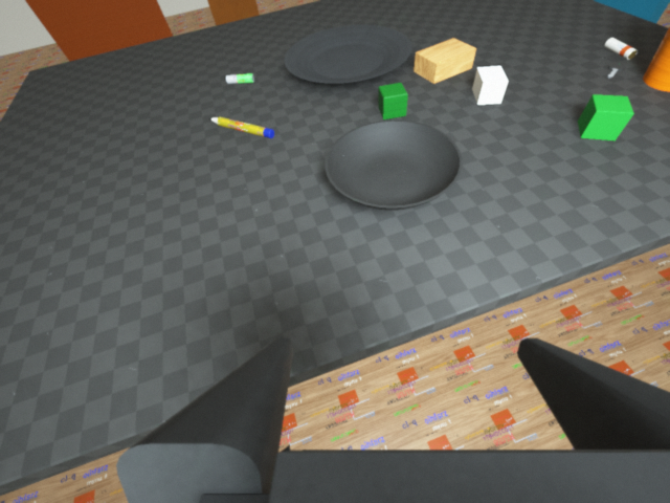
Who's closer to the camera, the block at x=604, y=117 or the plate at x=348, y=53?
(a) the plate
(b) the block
b
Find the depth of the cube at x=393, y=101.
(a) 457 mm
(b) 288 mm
a
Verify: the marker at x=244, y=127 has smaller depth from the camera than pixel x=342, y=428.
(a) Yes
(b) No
a
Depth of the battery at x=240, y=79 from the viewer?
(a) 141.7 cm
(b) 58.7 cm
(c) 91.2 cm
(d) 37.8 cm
b
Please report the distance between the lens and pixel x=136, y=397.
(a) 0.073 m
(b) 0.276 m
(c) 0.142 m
b
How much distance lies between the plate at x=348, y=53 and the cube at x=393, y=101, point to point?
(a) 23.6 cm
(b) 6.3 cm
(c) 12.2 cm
a
